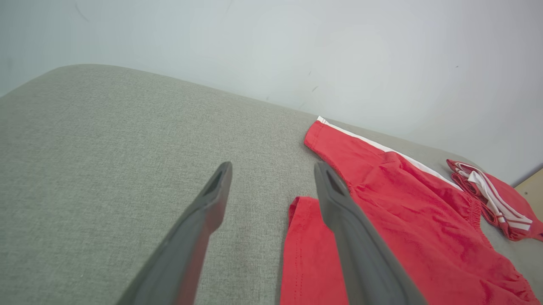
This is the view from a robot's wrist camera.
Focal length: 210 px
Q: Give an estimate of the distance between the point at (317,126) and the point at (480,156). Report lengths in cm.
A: 89.3 centimetres
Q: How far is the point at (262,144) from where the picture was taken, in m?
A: 0.277 metres
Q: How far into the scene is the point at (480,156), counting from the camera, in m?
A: 0.800 metres
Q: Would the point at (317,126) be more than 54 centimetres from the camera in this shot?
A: No
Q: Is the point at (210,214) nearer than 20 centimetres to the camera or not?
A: Yes
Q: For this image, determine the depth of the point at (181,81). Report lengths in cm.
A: 37.4 centimetres
